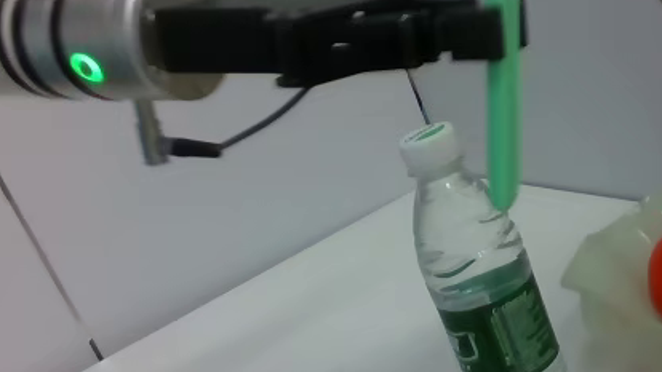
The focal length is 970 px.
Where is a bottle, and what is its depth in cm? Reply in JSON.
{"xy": [472, 259], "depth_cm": 52.1}
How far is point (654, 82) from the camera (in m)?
0.71
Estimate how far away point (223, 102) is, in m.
0.93
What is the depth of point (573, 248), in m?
0.77
